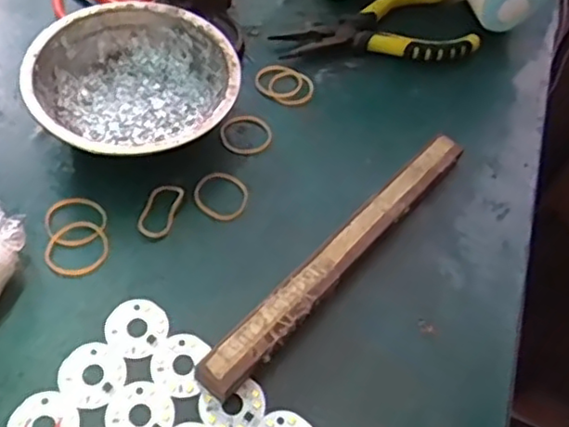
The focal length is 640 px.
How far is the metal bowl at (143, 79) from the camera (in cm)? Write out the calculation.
Endpoints: (18, 77), (241, 77)
Real span ≈ 14.1 cm
Apparent span = 241 - 18 = 223 px
Distance = focal length · real span / apparent span = 640 · 14.1 / 223 = 40.5 cm
